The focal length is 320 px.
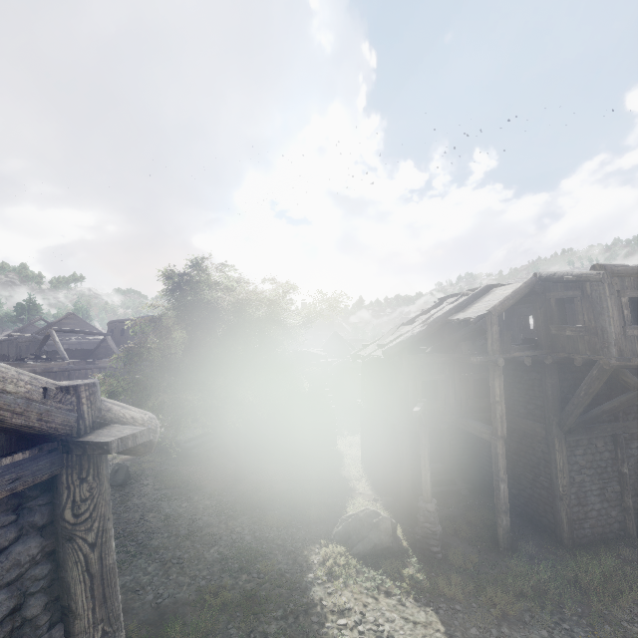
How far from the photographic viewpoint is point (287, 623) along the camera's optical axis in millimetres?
8000

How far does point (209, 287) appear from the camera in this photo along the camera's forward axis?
14992 millimetres

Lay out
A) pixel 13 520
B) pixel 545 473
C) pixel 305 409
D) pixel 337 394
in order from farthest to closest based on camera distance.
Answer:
pixel 337 394, pixel 305 409, pixel 545 473, pixel 13 520

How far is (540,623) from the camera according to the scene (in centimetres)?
816

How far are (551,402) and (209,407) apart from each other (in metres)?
13.7

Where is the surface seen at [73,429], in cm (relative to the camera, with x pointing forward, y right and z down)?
(309, -238, 107)

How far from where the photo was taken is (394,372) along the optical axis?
563 inches

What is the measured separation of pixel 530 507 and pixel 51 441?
16079mm

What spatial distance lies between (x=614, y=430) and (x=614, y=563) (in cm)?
447

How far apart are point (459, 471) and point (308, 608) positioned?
1058cm

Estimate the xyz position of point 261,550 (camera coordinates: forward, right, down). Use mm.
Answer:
(10648, -1913, 7737)

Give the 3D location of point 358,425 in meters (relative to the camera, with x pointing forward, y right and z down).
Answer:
(29.36, 3.62, 9.77)

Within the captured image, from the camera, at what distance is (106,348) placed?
33.8 metres

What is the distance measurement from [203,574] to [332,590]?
3.91m

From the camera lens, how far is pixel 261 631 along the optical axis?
25.6ft

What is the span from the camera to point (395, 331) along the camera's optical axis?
17.8 metres

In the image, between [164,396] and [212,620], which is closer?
[212,620]

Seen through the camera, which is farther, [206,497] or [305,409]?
[305,409]

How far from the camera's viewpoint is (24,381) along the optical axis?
9.14ft

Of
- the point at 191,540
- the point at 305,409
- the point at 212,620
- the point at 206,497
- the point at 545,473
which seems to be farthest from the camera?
the point at 305,409

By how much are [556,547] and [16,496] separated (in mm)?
15258

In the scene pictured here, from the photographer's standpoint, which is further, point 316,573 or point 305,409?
point 305,409

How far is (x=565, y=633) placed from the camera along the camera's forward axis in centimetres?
805
